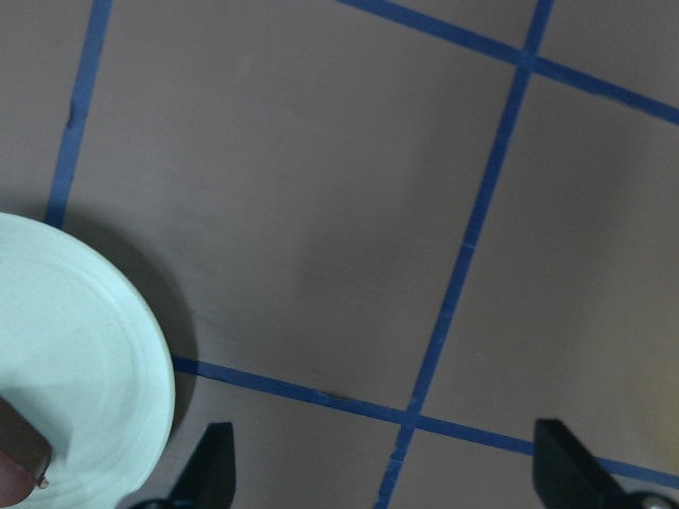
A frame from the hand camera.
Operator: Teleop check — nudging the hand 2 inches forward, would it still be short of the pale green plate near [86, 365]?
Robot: Yes.
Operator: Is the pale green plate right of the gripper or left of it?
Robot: Left.
